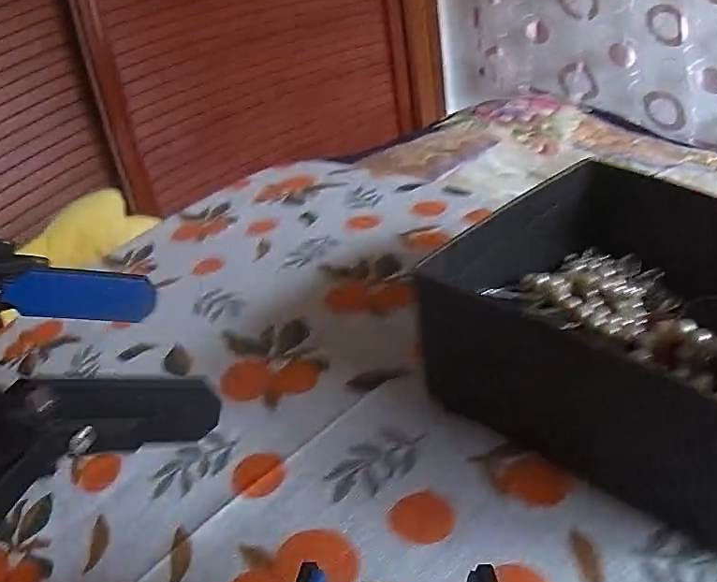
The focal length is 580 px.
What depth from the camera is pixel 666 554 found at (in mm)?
141

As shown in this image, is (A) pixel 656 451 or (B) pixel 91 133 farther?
(B) pixel 91 133

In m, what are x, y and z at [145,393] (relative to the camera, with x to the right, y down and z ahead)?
(-0.052, 0.023, 0.132)

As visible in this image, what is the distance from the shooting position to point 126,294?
0.675 feet

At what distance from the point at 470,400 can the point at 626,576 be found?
0.08 m

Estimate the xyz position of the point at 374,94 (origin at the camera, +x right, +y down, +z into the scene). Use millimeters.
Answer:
(31, -454, 1271)

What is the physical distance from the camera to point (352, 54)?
1.19 meters

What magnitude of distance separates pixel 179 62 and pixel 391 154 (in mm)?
443

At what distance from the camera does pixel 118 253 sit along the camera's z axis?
39.0 cm

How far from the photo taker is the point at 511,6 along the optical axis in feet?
6.41

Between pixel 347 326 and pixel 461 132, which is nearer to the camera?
pixel 347 326

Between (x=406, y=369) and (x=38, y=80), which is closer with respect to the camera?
(x=406, y=369)

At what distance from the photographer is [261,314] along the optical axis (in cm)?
28.3

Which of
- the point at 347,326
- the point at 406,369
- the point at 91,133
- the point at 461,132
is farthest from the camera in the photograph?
the point at 461,132

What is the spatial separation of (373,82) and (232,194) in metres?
0.93

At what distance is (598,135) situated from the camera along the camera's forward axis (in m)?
1.24

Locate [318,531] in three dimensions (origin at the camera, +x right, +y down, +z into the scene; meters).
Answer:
(-0.013, 0.076, 0.172)

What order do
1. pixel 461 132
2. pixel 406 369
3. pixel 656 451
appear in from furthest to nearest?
pixel 461 132 > pixel 406 369 > pixel 656 451

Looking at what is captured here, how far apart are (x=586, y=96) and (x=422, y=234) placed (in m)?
1.95

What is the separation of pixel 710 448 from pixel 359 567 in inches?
4.23

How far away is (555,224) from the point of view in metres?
0.24

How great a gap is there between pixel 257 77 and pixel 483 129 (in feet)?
1.66

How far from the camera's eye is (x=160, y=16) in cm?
83.5
